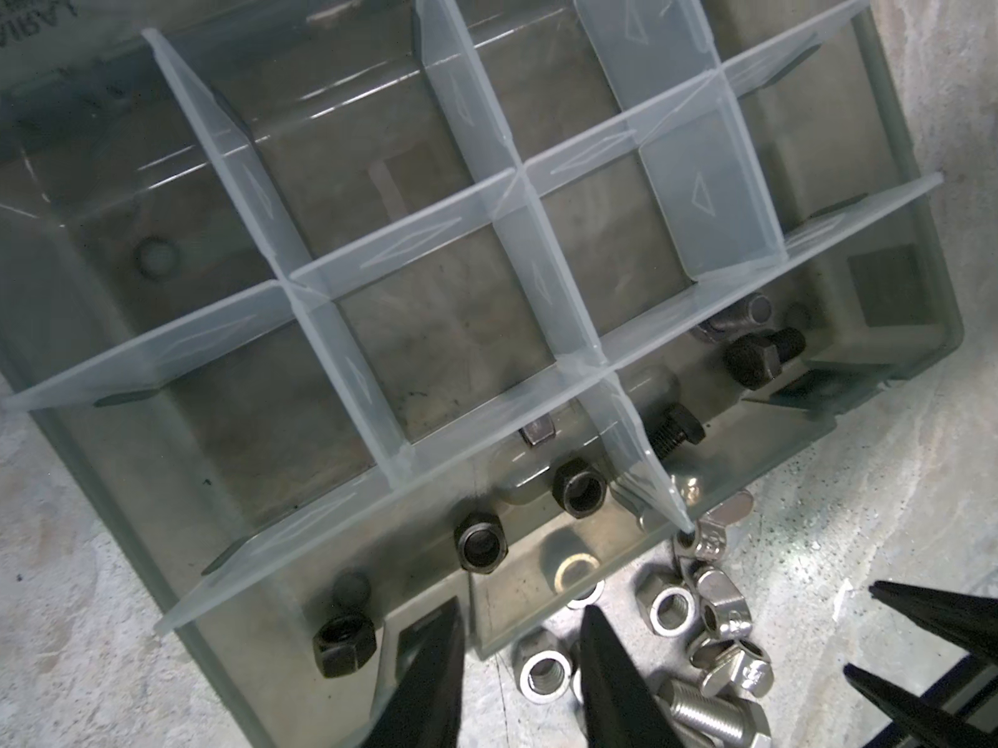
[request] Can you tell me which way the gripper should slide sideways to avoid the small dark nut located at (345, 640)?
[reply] right
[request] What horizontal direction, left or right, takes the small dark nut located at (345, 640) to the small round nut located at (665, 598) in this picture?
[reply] right
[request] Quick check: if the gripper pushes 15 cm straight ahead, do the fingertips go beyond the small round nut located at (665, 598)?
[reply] yes
